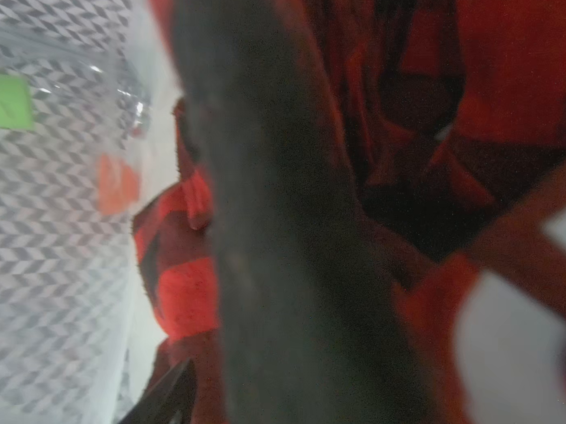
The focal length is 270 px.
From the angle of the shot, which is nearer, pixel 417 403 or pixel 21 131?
pixel 417 403

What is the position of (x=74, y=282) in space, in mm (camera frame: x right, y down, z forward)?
(-360, 113, 448)

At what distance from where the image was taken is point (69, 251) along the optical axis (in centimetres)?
44.3

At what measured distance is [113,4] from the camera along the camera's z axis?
42.8cm

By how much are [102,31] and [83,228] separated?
1.059 ft

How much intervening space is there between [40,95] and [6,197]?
164 mm

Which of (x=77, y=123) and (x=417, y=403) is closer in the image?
(x=417, y=403)

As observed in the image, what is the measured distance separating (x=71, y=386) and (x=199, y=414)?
1.716 ft

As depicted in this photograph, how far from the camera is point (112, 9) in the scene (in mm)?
432

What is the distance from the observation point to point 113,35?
461 mm

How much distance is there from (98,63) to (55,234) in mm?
294

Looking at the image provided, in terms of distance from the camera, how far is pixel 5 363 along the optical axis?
0.391 metres

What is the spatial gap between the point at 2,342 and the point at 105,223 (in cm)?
21.4

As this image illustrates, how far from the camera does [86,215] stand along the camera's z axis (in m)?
0.459

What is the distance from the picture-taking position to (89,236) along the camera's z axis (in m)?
0.462

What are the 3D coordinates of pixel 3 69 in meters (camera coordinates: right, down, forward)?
(-0.437, -0.208, 0.390)

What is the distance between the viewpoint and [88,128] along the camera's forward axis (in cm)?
46.0

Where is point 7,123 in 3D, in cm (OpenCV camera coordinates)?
(-43.4, -13.1, 39.5)

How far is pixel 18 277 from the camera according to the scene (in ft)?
1.318

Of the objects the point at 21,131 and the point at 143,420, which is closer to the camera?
the point at 143,420

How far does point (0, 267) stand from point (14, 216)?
74 mm
